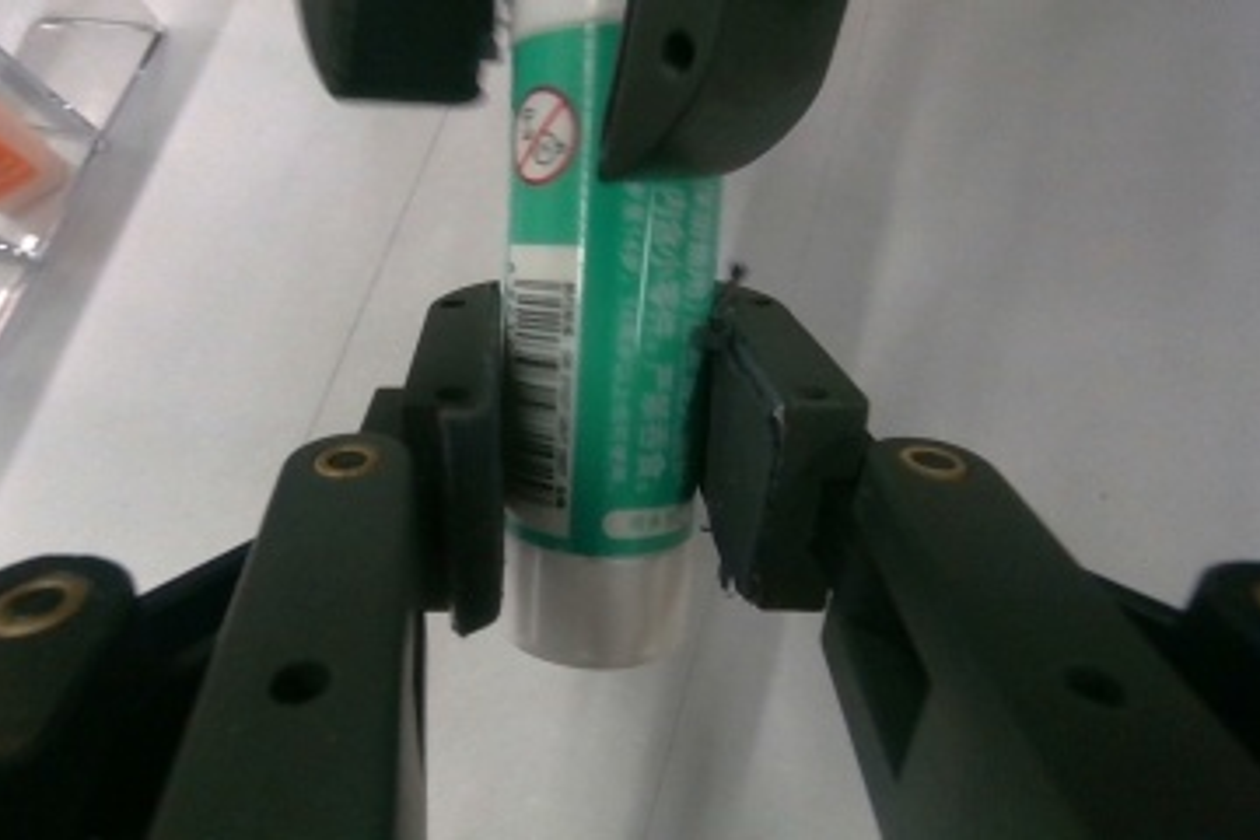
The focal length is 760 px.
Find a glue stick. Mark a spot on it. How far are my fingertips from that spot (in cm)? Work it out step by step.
Where the fingertips would meet: at (579, 387), depth: about 10.8 cm
Glue stick: at (610, 271), depth: about 7.9 cm
Forward = object depth - fingertip depth = 7.9 - 10.8 = -2.9 cm
Right of the fingertips: about 0.2 cm
Down from the fingertips: about -1.1 cm
Total distance = sqrt(forward^2 + right^2 + down^2) = sqrt((-2.9)^2 + 0.2^2 + (-1.1)^2) = 3.1 cm
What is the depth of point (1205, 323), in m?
0.129
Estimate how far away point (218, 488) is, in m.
0.169
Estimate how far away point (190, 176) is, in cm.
20.5
